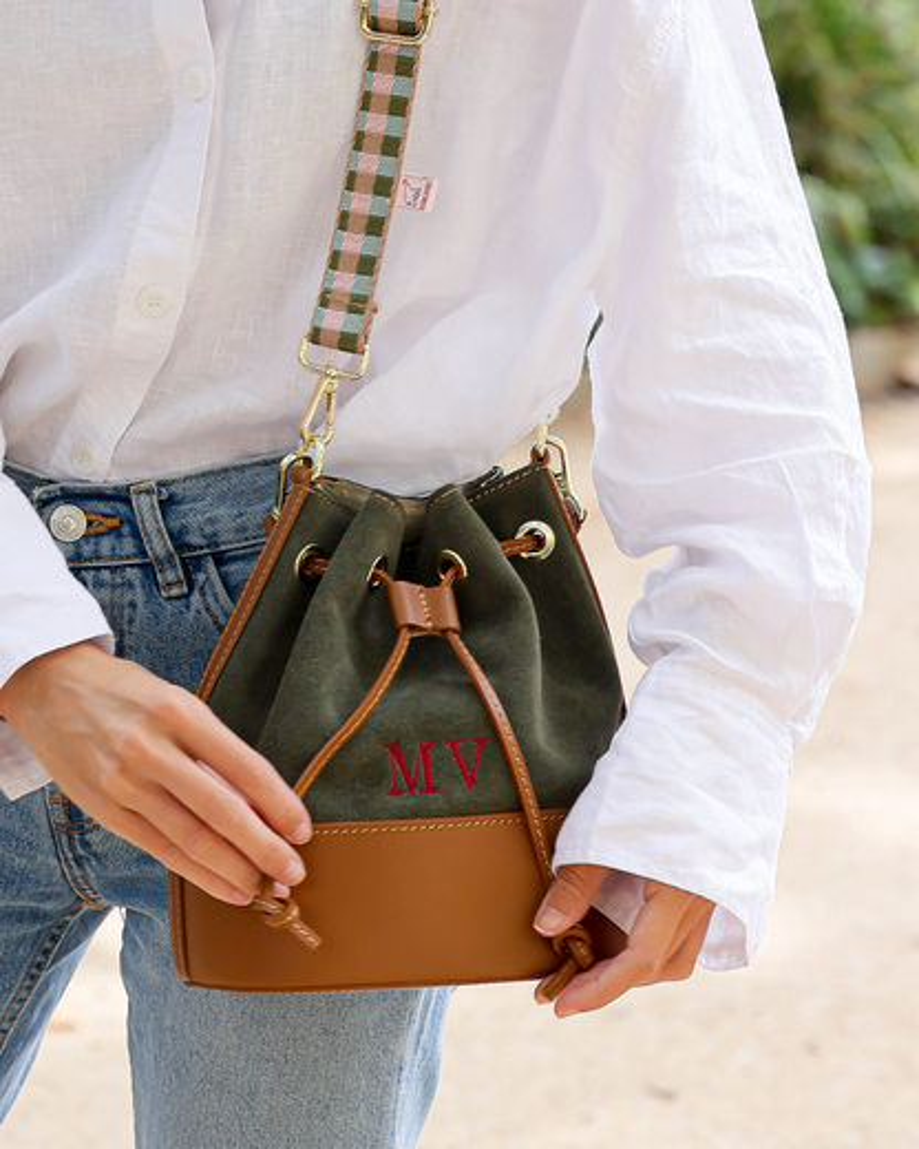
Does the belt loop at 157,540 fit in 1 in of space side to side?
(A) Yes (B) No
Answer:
(A) Yes
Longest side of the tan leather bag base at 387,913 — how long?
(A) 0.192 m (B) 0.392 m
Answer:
(A) 0.192 m
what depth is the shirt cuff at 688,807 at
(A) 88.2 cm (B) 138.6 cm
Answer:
(A) 88.2 cm
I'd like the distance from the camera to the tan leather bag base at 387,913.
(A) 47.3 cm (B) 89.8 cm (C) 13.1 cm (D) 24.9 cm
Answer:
(B) 89.8 cm
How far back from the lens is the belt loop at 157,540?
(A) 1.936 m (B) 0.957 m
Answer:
(B) 0.957 m
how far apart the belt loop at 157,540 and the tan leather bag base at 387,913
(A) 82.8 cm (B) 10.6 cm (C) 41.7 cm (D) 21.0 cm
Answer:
(D) 21.0 cm
